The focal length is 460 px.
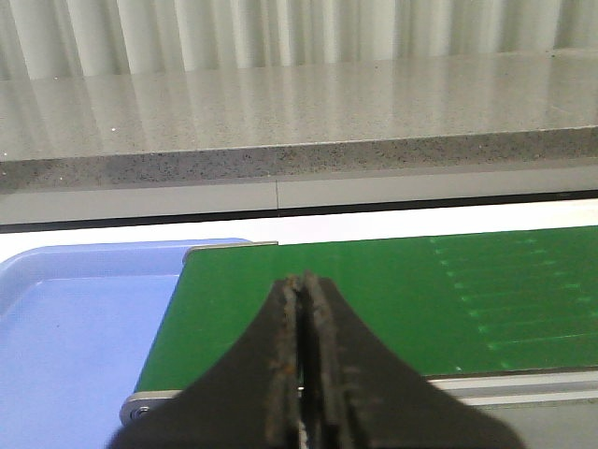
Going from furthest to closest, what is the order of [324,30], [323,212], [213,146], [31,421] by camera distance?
[324,30], [323,212], [213,146], [31,421]

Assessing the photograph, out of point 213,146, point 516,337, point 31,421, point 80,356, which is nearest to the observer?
point 516,337

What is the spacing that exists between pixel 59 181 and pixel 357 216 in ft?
1.173

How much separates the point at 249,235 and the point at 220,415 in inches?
18.75

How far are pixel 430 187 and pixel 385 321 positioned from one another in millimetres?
310

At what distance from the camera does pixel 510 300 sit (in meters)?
0.300

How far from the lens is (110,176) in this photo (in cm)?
54.8

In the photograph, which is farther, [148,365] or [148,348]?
[148,348]

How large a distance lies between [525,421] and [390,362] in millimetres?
242

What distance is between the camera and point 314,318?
91 millimetres

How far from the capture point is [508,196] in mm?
574

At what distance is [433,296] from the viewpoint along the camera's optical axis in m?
0.309

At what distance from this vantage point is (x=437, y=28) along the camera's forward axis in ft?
3.229

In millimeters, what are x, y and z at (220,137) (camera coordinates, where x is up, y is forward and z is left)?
(83, 571, 98)

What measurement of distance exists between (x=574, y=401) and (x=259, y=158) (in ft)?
1.258

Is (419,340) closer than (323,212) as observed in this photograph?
Yes

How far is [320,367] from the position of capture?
78 mm

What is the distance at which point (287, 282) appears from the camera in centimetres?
10.9

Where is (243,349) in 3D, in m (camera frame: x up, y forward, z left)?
(-0.025, 0.079, 0.010)

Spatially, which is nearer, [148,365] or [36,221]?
[148,365]

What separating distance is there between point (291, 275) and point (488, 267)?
0.142 m

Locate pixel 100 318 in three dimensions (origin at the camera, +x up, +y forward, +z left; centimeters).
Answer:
(-10.2, 41.0, 17.7)

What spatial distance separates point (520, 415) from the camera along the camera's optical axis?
26.1 cm
